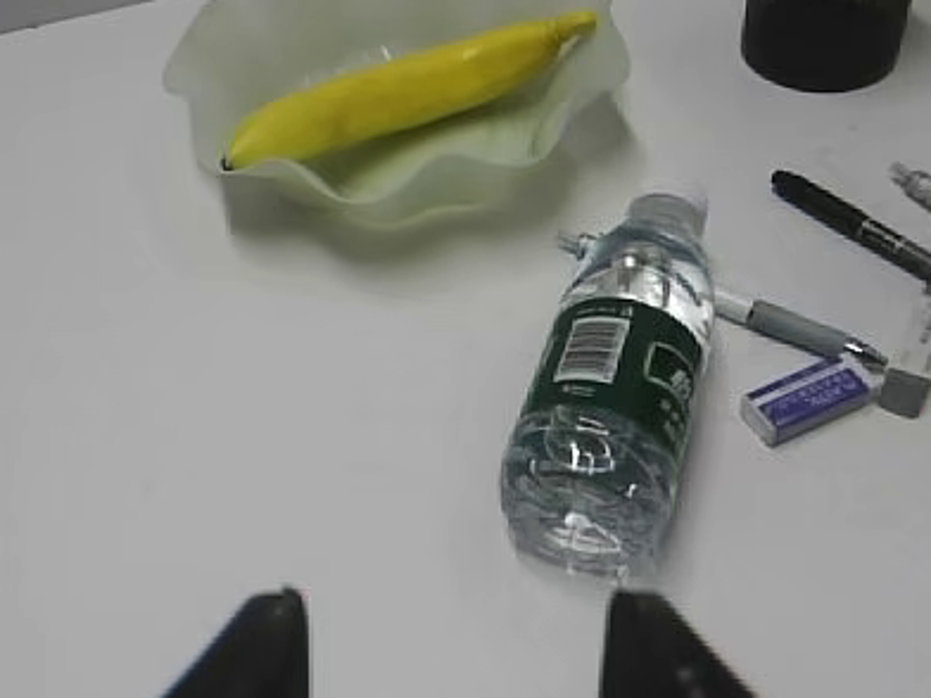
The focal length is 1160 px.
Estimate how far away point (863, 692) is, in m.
0.372
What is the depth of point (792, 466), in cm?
43.2
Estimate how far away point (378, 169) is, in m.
0.567
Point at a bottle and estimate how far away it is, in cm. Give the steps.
Position in the image: (613, 395)
Opposite edges: (537, 366), (697, 401)
Size in pixels = √((697 - 537)² + (401 - 366)²) = 164 px
Real size ≈ 5.7 cm
Depth = focal length · real size / size in pixels = 1160 · 5.7 / 164 = 40.3 cm
